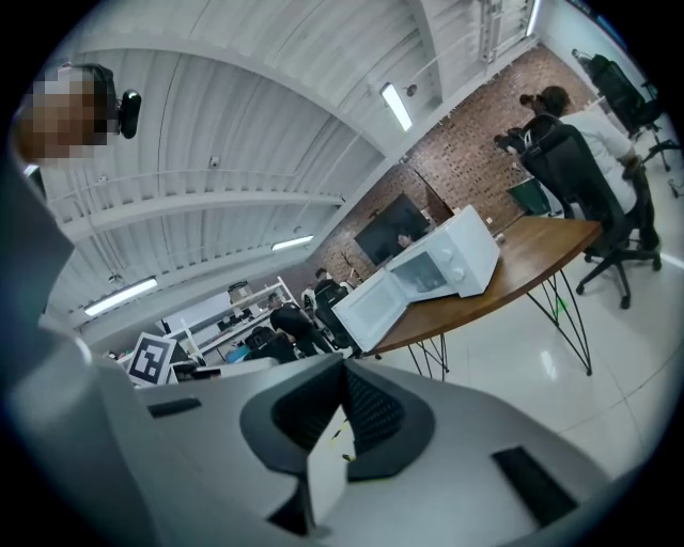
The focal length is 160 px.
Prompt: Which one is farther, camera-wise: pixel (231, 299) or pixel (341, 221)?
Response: pixel (341, 221)

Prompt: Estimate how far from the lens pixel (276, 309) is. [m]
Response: 2.80 m

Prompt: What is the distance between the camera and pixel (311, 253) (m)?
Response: 4.98 m

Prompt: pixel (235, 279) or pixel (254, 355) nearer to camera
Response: pixel (254, 355)

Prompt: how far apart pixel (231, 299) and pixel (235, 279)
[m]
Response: 0.66 m

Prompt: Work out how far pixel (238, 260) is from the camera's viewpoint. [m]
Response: 3.10 m

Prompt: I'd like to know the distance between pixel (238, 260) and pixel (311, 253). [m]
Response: 2.28 m

